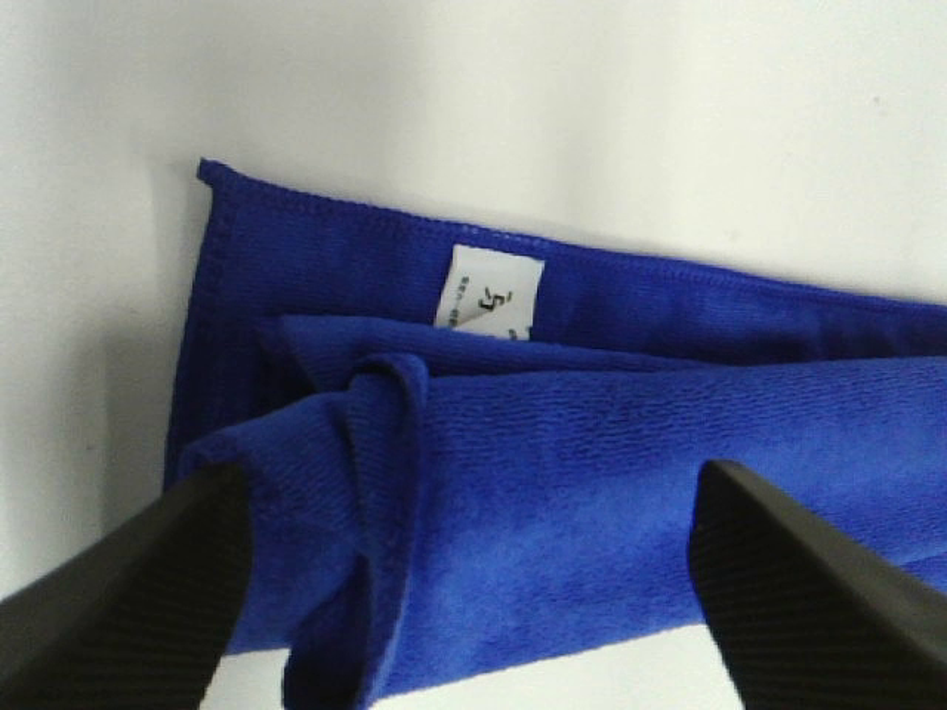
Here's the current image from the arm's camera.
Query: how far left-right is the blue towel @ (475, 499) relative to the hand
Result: From here, 0.1 centimetres to the right.
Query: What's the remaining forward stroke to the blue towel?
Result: 1.2 centimetres more.
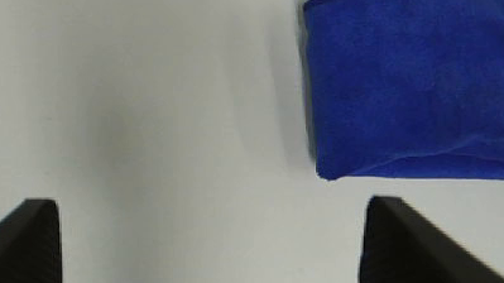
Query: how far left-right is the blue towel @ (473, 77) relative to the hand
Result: From here, 15.7 centimetres to the right.
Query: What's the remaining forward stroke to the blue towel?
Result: 23.9 centimetres more.
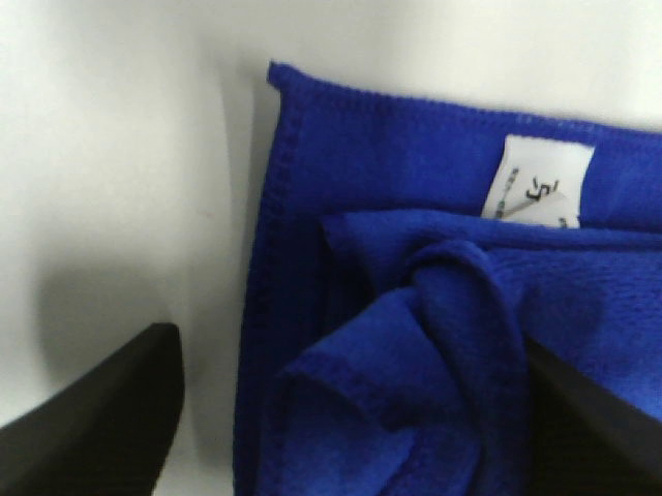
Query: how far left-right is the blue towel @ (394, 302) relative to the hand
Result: From here, 1.3 centimetres to the right.
